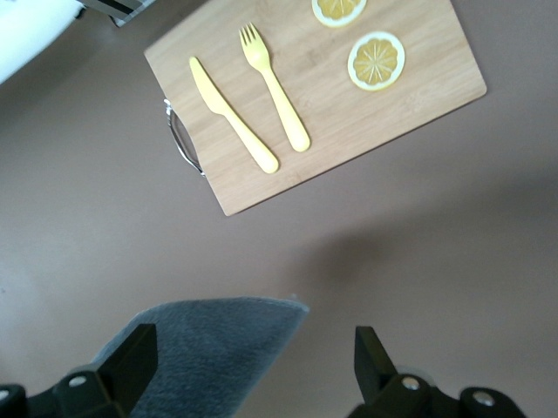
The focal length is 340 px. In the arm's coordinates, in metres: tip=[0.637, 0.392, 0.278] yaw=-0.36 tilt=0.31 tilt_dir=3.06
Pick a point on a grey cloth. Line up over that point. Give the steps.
Grey cloth: at (218, 344)
Going straight down, the gripper lands at: (335, 215)
Offset right in the image ~ -0.031 m
Offset up in the image ~ -0.021 m
Image right, in the arm's axes = (cos(yaw), sin(yaw)) = (cos(-0.36), sin(-0.36)) = (0.936, -0.352)
Image up, in the arm's axes = (-sin(yaw), cos(yaw)) = (0.352, 0.936)
Move = offset right * image right + offset up * image up = -0.031 * (0.936, -0.352) + (-0.021) * (0.352, 0.936) = (-0.036, -0.009) m
Goal = tip + move = (0.637, 0.392) + (-0.036, -0.009) = (0.601, 0.383) m
Length of the move = sqrt((-0.036)**2 + (-0.009)**2) = 0.037 m
Lined up before moving (within 0.02 m)? 0.037 >= 0.02, so no
